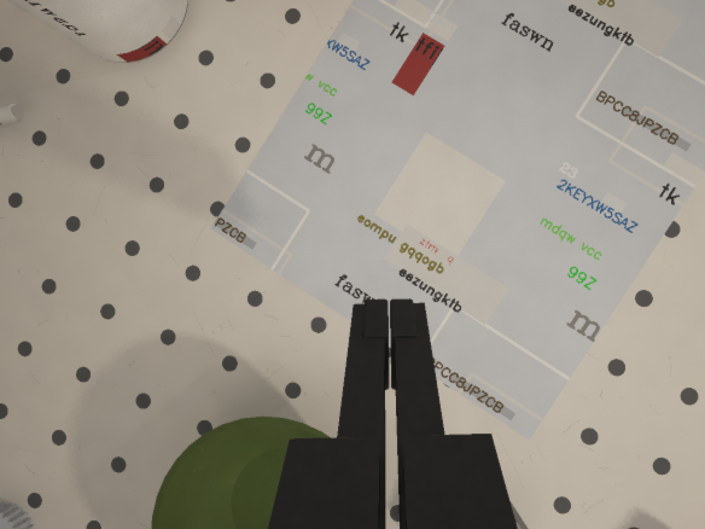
Estimate how far from the lens the bowl at (226,483) is. A rough figure will do.
The camera sees the bowl at (226,483) at a depth of 0.25 meters.
Which one is closer to the lens, the spot at pixel (336,4) or the spot at pixel (682,393), in this image?
Between the spot at pixel (336,4) and the spot at pixel (682,393), the one that comes first in depth is the spot at pixel (682,393).
I'd like the distance from the camera to the spot at pixel (150,180). A rough figure will do.
Relative to the camera, the spot at pixel (150,180) sits at a depth of 0.27 meters.
How far into the scene is the spot at pixel (273,39), counting from the camera? A rough figure will do.
The distance between the lens and the spot at pixel (273,39) is 0.25 meters.
